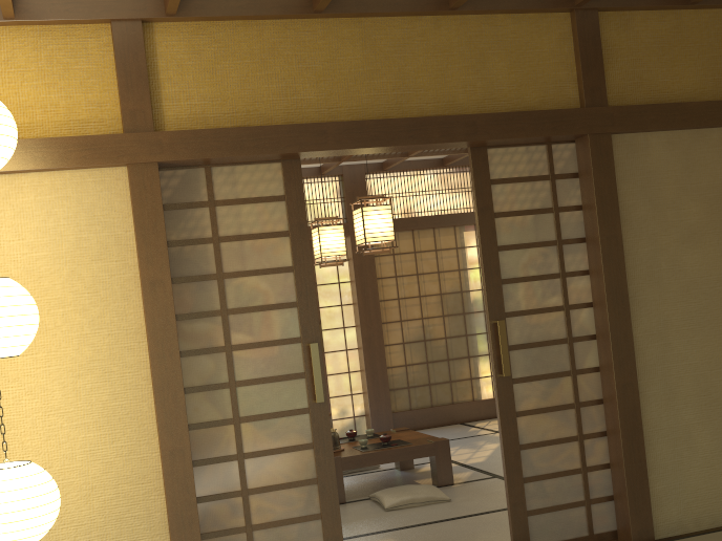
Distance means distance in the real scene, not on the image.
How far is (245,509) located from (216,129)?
73.1 inches

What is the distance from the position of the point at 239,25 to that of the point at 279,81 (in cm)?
32

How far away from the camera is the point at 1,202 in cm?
419

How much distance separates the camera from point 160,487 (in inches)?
170

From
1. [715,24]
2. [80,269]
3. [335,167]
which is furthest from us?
[335,167]

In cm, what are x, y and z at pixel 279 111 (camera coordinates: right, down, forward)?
(-40, -78, 461)

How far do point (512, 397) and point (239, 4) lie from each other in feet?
8.05

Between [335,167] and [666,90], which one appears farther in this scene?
[335,167]

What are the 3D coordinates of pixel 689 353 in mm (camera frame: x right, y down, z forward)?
(1829, 466, 5208)

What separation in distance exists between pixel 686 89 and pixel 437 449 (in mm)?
3200

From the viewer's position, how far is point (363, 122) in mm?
4662

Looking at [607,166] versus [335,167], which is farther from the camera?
[335,167]

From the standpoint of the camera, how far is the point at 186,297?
179 inches

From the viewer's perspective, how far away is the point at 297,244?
4710mm

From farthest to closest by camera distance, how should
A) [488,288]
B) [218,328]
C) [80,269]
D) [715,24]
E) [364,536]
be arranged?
[364,536] → [715,24] → [488,288] → [218,328] → [80,269]

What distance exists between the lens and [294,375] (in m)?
4.66

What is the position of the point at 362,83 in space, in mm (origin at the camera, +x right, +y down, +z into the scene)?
(7, -941, 4748)

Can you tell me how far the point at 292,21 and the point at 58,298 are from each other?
1.77m

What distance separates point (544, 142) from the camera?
202 inches

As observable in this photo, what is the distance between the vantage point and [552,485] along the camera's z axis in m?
5.05

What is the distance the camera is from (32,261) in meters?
4.21

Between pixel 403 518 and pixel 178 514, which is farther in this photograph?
pixel 403 518

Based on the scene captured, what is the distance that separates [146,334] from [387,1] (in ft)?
6.70
